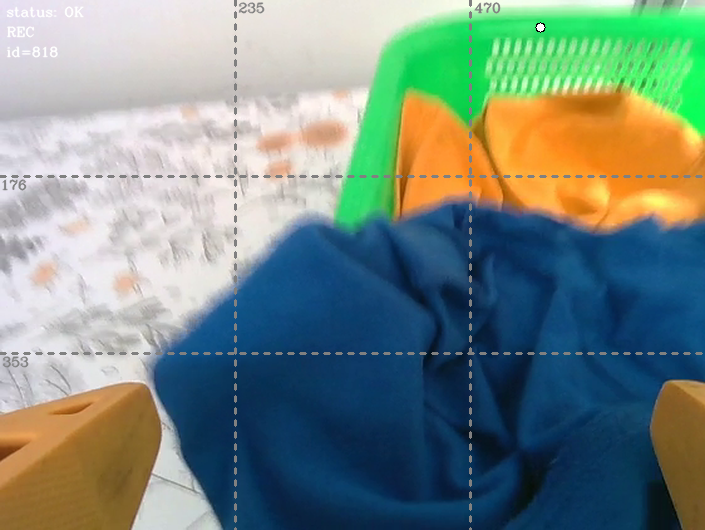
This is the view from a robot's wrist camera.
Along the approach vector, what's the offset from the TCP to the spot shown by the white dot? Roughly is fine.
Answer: Roughly 0.29 m.
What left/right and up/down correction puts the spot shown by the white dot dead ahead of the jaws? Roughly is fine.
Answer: Right: 0.09 m, up: 0.05 m.
